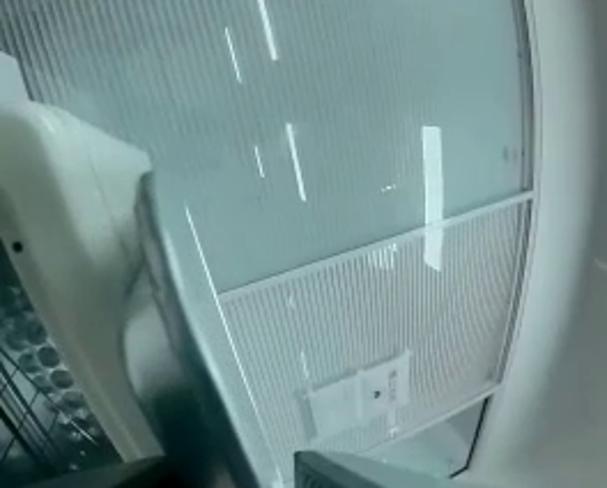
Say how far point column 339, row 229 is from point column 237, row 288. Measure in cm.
35.5 cm
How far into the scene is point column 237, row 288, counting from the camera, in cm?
99.6 cm
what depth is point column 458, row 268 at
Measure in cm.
131.4 cm
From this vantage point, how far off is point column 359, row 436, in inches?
56.2 in
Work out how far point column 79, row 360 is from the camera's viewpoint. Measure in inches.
3.1 in
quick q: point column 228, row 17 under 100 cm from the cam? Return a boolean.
true
